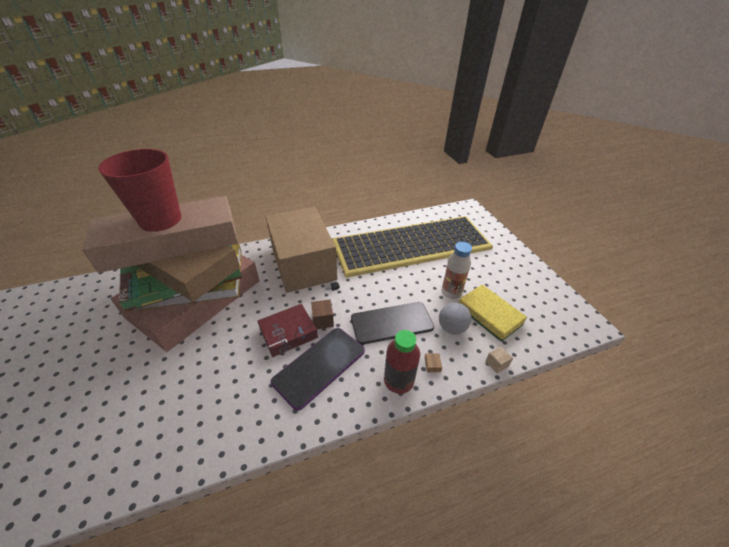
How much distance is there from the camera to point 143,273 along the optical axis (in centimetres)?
60.9

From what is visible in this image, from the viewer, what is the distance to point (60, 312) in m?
0.670

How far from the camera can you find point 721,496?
1.002m

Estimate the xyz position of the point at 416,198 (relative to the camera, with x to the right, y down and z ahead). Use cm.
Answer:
(32.2, -46.2, 215.0)

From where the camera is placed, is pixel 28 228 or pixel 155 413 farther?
pixel 28 228

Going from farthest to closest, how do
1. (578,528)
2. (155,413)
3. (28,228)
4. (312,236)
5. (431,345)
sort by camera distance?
(28,228), (578,528), (312,236), (431,345), (155,413)

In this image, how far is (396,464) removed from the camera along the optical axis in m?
1.049

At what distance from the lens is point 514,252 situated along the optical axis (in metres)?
0.823

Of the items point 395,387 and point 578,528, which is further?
point 578,528

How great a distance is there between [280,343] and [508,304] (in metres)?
0.429

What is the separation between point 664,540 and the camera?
925 mm

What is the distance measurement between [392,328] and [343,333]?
89 millimetres

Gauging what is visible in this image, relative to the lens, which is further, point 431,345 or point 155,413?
point 431,345

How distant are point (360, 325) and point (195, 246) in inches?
12.36

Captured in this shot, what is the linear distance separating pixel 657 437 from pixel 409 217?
107.8 centimetres

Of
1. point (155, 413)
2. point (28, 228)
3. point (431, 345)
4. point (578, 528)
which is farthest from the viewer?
point (28, 228)

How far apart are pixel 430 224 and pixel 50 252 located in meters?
1.914

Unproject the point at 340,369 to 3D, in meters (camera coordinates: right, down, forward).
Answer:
(-0.040, 0.160, 0.581)

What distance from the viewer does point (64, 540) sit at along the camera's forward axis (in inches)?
16.56

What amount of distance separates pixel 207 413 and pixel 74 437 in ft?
0.598

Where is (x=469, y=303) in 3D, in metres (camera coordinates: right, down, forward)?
(0.202, 0.057, 0.672)

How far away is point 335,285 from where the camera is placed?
71.8 centimetres

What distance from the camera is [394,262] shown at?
2.529 feet
